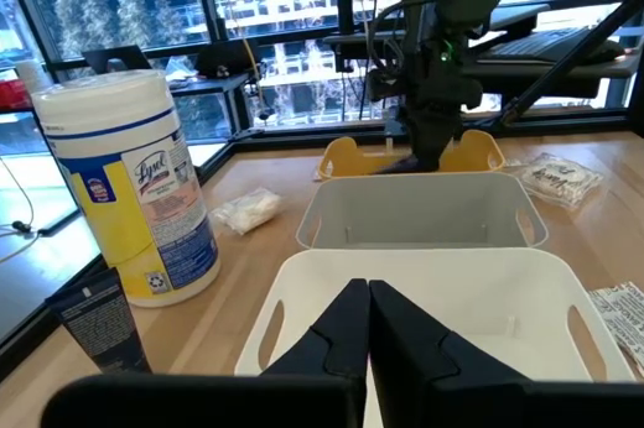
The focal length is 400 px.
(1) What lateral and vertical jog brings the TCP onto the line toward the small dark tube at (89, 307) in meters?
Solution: 0.176 to the left; 0.091 down
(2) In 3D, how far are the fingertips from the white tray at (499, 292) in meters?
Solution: 0.214
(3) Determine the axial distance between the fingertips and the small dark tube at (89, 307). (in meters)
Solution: 0.143
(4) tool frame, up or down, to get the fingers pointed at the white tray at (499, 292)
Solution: down
